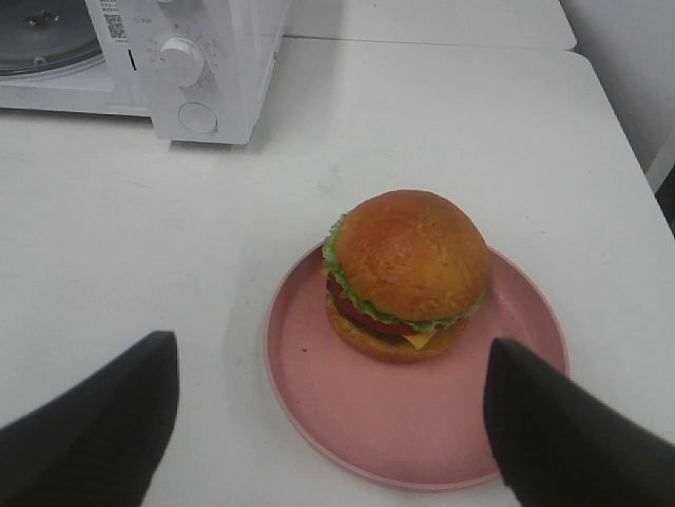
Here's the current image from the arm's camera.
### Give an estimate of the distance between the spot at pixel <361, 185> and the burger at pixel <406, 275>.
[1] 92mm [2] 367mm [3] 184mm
3

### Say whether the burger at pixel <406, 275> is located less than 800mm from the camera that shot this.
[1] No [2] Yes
2

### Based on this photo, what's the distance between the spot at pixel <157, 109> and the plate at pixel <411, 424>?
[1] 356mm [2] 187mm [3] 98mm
1

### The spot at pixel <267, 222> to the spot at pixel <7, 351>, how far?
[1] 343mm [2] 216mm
2

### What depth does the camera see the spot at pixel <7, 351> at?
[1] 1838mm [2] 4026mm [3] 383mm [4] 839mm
3

